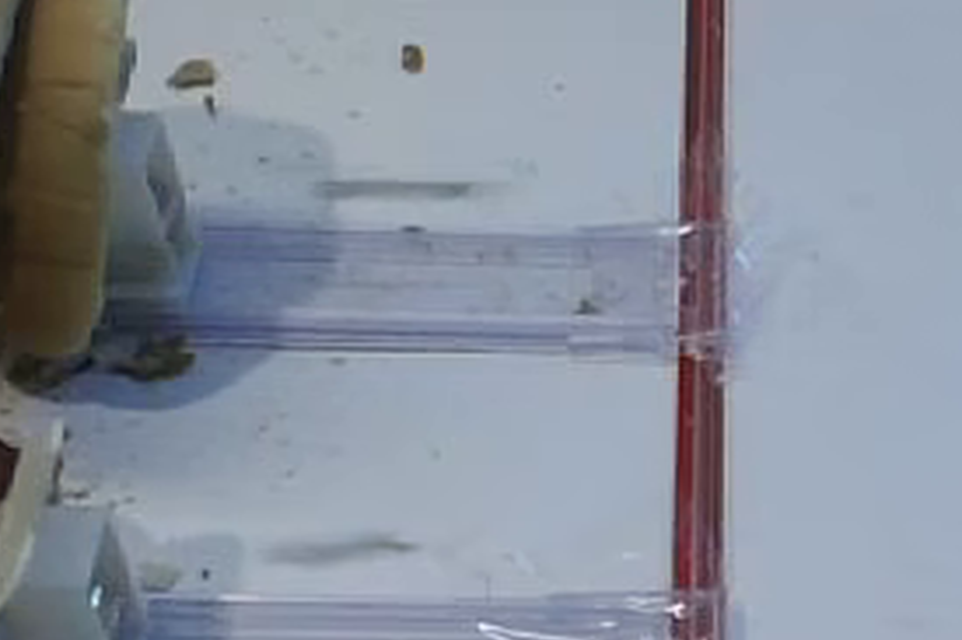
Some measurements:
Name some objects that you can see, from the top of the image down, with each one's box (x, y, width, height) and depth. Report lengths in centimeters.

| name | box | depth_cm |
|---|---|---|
| white plastic block | [105, 112, 94, 189] | 37.9 |
| clear plastic rail | [105, 217, 584, 143] | 40.5 |

